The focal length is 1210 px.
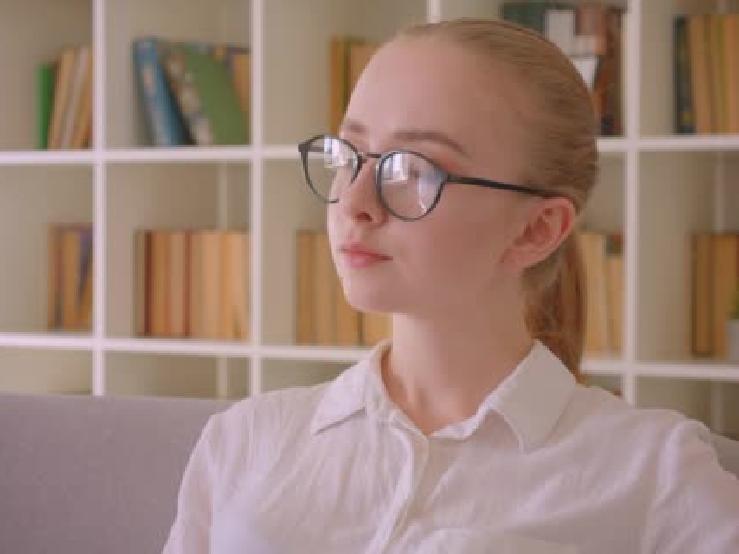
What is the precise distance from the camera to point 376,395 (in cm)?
109

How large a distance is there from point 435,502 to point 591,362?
139 centimetres

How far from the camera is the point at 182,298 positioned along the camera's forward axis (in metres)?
2.85

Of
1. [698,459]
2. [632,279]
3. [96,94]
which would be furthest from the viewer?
[96,94]

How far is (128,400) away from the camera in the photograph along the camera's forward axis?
1345 millimetres

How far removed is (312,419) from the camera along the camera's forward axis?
112cm

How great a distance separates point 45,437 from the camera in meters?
1.34

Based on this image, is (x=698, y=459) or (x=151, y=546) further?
(x=151, y=546)

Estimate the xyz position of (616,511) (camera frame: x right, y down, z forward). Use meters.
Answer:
(0.20, 0.19, 0.98)

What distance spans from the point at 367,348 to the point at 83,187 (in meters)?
1.08

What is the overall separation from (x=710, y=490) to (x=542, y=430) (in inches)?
5.9

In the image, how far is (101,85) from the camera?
275 centimetres

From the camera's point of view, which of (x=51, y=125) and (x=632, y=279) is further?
(x=51, y=125)

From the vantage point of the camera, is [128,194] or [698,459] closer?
[698,459]

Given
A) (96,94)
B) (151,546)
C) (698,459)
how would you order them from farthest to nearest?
(96,94) > (151,546) > (698,459)

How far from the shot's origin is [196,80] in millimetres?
2829

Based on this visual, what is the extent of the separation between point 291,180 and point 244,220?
0.52 meters

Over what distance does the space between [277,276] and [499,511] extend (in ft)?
5.52

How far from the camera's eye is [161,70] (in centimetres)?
282

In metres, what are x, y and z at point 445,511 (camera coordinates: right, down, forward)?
(0.06, 0.20, 1.01)

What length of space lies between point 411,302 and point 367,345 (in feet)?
5.38

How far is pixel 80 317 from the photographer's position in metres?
3.13

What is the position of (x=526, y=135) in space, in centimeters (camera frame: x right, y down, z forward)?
(13, -12, 102)
